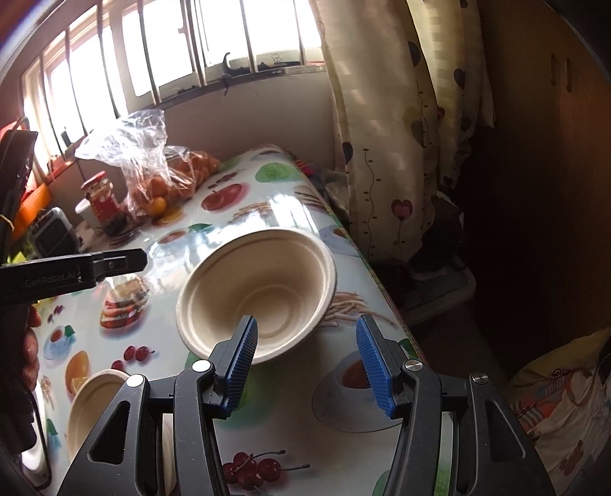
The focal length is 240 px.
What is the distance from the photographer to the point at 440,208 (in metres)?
0.506

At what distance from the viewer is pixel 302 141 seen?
607 millimetres

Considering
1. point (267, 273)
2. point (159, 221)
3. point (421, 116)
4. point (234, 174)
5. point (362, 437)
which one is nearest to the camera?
point (362, 437)

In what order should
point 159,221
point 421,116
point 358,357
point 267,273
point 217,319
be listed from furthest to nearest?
1. point 159,221
2. point 421,116
3. point 267,273
4. point 217,319
5. point 358,357

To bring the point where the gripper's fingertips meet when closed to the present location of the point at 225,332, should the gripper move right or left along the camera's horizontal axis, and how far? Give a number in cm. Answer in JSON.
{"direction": "left", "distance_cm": 6.9}

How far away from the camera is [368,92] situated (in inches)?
12.61

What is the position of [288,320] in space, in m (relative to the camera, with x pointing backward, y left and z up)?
(-0.196, 0.014, -0.052)

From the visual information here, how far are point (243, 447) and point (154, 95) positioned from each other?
0.755 m

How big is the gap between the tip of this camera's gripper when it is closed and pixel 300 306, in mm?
70

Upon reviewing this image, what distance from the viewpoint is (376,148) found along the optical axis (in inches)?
14.69

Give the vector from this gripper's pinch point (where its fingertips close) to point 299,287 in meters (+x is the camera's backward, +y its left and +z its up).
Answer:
(-0.075, 0.006, 0.013)

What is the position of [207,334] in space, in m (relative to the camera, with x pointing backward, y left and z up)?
(-0.168, 0.077, -0.059)

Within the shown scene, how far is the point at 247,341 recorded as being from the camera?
99mm

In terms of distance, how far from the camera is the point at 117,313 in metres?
0.229

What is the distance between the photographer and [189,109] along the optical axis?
0.474m

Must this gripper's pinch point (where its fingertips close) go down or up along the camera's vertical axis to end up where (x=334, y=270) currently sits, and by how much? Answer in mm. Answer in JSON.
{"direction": "up", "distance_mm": 29}

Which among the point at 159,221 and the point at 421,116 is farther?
the point at 159,221

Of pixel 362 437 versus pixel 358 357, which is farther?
pixel 358 357

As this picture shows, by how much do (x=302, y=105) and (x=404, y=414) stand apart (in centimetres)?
67.3

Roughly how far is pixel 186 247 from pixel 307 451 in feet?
0.951

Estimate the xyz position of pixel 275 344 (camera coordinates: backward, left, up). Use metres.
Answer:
(-0.179, 0.023, -0.068)

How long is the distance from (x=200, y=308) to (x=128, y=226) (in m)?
0.367

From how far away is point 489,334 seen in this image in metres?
0.568

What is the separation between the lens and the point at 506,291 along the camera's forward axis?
0.515m

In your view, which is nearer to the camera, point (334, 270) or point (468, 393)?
point (468, 393)

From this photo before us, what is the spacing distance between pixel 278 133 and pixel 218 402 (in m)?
0.649

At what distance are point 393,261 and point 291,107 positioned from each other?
18.76 inches
